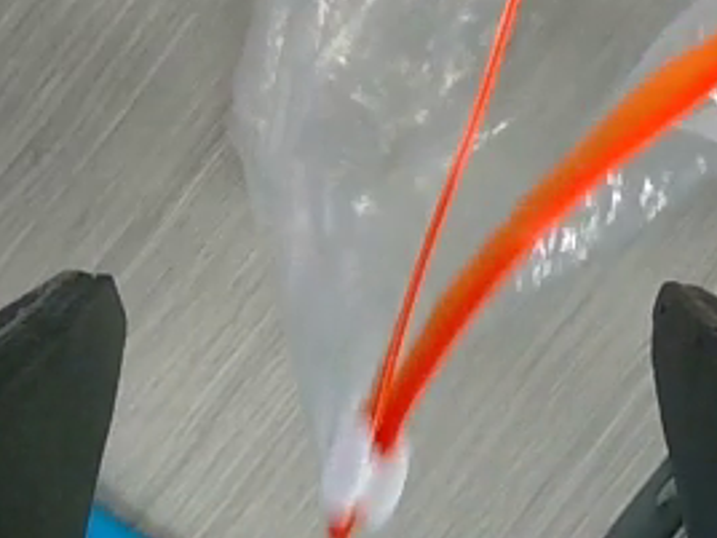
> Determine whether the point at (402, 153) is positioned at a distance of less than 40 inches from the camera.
Yes
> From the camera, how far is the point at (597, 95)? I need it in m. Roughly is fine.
0.41 metres
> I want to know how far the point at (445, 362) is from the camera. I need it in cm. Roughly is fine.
42 centimetres
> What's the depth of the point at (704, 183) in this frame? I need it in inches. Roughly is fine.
17 inches
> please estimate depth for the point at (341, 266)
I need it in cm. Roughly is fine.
40 centimetres
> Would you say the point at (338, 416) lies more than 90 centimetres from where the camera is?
No
